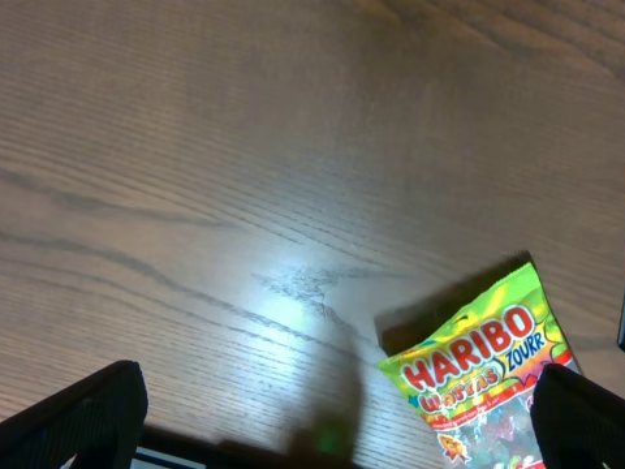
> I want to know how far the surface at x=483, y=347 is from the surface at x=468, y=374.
1.0 in
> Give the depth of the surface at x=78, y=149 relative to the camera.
13.7 in
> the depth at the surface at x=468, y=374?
12.5 in
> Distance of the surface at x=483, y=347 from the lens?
12.5 in
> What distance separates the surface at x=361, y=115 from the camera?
12.5 in
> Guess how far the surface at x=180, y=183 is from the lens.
13.5 in
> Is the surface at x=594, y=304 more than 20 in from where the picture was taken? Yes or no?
No
